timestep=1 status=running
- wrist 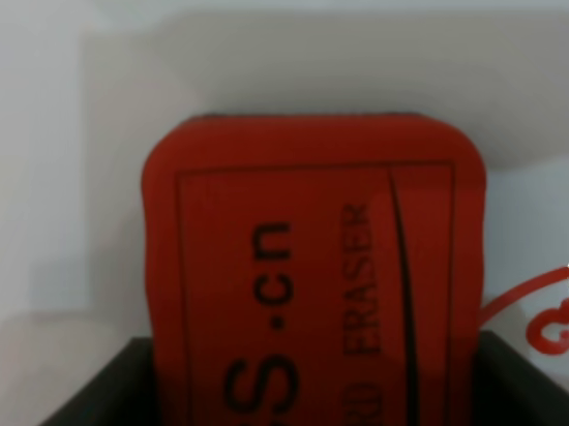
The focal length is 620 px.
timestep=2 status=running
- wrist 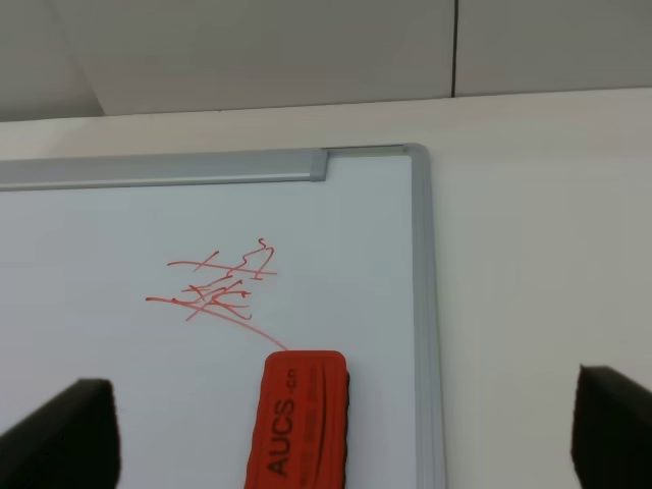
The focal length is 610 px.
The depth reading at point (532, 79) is 656 millimeters.
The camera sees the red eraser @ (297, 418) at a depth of 383 millimeters.
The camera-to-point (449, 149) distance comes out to 600 millimeters.
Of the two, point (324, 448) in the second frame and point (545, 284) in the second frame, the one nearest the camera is point (324, 448) in the second frame.
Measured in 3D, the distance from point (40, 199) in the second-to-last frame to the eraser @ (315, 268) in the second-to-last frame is 59 millimeters.
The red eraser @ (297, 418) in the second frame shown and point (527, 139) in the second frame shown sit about 365 millimeters from each other.
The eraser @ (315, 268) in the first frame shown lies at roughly 99 millimeters from the camera.
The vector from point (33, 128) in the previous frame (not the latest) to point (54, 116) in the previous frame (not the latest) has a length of 5 millimeters.
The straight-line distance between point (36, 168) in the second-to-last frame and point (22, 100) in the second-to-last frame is 13 millimeters.
